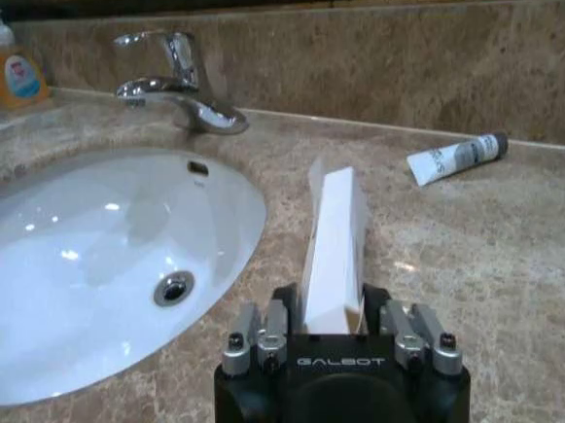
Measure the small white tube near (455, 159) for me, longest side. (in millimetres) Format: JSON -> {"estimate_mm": 117}
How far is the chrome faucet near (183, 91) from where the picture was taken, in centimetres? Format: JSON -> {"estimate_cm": 47}
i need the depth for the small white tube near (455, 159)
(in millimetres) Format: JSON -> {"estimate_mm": 349}
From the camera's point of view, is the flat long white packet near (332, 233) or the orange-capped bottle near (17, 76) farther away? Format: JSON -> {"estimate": "orange-capped bottle"}
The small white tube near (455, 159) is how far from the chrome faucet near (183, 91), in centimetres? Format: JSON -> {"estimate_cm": 38}
